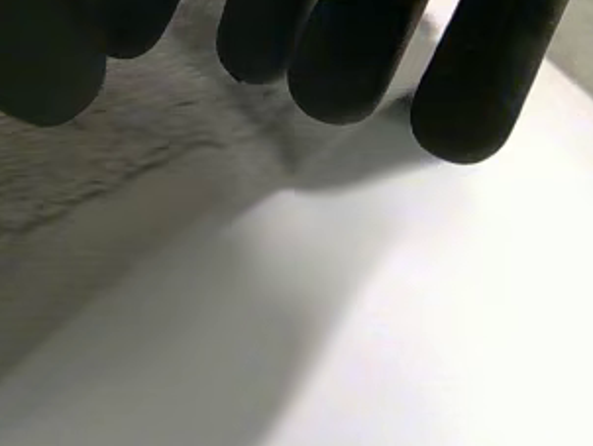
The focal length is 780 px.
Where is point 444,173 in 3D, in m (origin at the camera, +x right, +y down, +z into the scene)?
(0.054, -0.018, 0.290)

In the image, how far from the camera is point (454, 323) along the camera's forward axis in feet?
0.745

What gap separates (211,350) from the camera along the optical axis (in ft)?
0.550

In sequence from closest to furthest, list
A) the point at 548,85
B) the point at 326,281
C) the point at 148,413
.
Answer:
the point at 148,413, the point at 326,281, the point at 548,85

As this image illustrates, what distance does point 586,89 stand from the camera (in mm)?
584

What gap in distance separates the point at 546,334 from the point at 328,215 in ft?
0.274

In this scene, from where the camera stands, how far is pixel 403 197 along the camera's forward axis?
25.7 cm

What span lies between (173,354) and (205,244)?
0.034 metres

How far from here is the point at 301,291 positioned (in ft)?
0.646

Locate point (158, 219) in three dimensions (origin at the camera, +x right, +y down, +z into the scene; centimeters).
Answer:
(-3.3, -0.1, 18.2)

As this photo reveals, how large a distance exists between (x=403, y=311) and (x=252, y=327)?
2.12 inches

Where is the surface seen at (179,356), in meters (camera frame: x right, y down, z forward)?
(-0.024, 0.027, 0.162)

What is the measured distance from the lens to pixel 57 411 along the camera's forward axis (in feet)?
0.452

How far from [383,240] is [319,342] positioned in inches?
2.15

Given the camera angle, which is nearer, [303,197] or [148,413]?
[148,413]

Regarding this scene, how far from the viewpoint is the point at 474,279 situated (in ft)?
0.821

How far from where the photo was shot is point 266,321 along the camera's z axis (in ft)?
0.601

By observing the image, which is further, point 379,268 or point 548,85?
point 548,85

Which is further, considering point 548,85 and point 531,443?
point 548,85

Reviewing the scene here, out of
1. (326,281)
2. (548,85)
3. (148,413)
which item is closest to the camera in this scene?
(148,413)

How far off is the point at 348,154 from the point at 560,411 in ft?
0.316

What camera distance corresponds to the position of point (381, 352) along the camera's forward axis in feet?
0.654

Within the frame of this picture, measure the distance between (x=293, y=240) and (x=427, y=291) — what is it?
0.046 m
